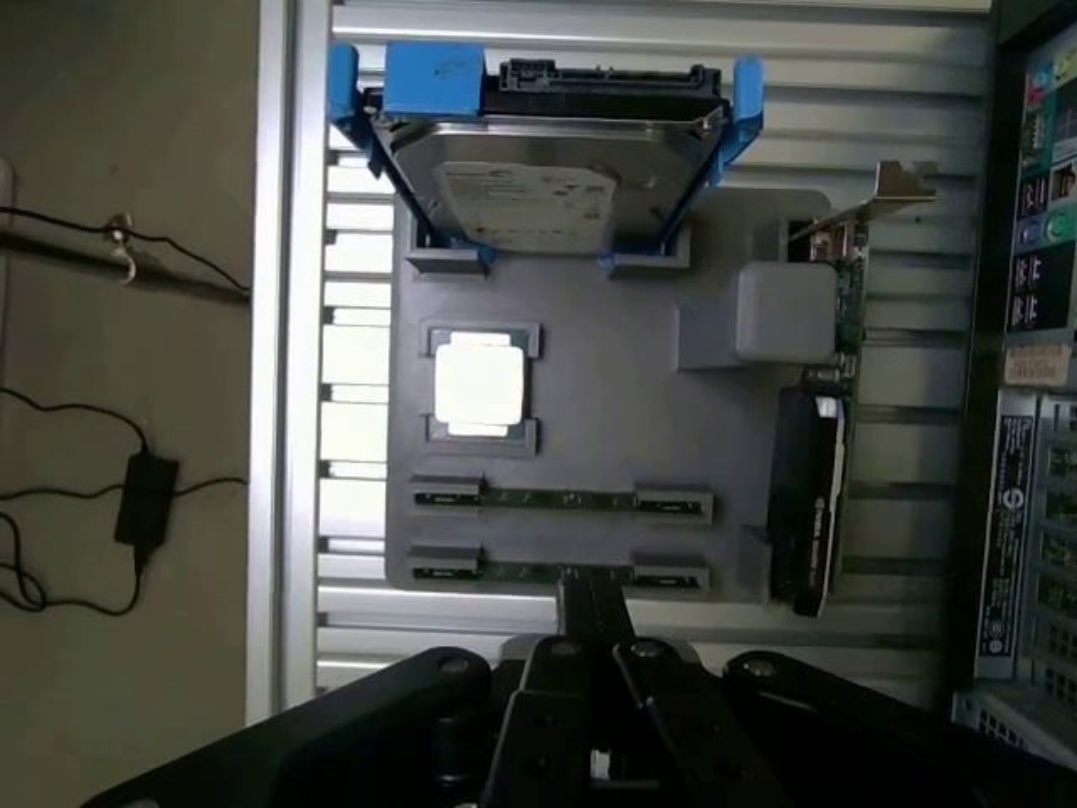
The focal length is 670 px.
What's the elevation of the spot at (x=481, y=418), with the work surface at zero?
2.4 cm
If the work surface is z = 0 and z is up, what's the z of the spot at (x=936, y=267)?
0.0 cm
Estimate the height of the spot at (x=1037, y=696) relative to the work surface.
3.4 cm
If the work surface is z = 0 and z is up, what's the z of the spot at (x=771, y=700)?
24.5 cm
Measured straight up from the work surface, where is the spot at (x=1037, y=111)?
3.2 cm
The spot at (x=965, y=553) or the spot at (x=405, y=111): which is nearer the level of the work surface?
the spot at (x=965, y=553)
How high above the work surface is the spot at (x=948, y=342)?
0.0 cm
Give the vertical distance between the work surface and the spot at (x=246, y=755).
26.3 cm
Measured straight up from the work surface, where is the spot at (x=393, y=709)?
25.1 cm
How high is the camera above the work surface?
34.0 cm
